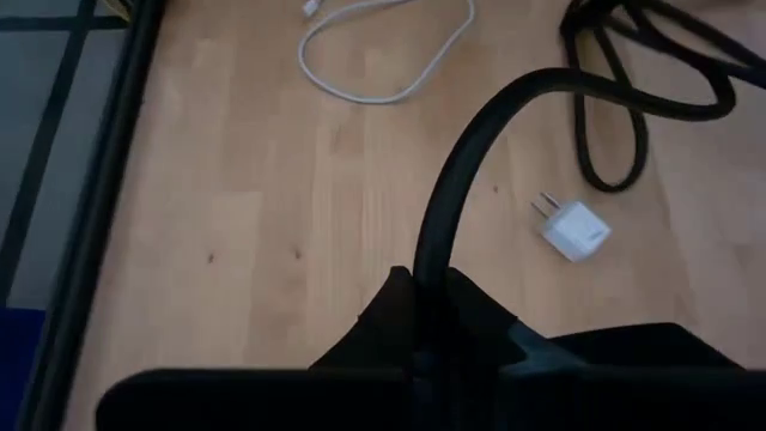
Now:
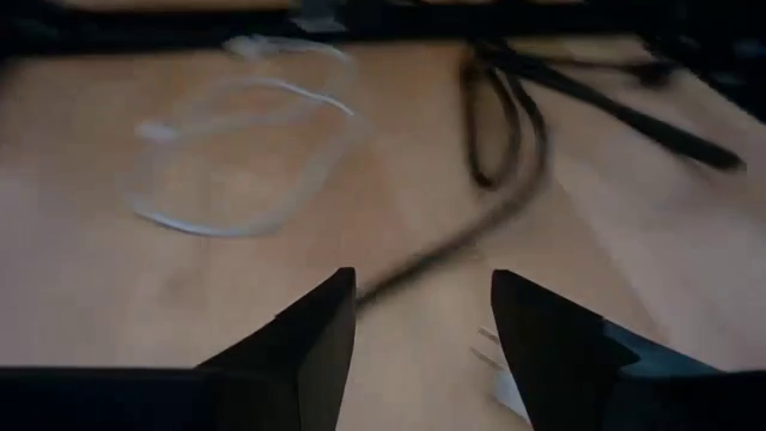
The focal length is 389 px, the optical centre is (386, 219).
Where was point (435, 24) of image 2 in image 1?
out of view
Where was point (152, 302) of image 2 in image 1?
[335, 146]
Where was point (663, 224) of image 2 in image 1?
[719, 133]
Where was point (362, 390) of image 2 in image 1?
[465, 216]
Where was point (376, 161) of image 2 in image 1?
[490, 50]
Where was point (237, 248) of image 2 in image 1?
[386, 114]
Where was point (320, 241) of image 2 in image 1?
[443, 115]
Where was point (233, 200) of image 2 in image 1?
[380, 76]
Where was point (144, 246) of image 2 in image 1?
[323, 106]
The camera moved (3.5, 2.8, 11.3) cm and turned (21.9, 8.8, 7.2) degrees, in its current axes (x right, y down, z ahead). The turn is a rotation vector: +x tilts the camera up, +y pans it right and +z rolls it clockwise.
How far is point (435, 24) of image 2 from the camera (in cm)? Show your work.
Same point in image 1: out of view, so can't triangulate
Depth by eye ≈ 44.8 cm
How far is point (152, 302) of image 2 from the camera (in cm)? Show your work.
Same point in image 1: (335, 146)
Lens distortion: small
With the camera's turn undone = (335, 146) rotated by (-21.9, -8.8, -7.2) degrees = (272, 308)
Parallax in x = 272 - 152 = 120 px
Pixels from centre = 272 - 386 = -114 px
Depth = (focal length * move right - pixels from centre * move ahead) / parallax = (389 * 3.5 - (-114) * 11.3) / 120 = (1361.5 - (-1288.2)) / 120 = 2649.7 / 120 = 22.1 cm
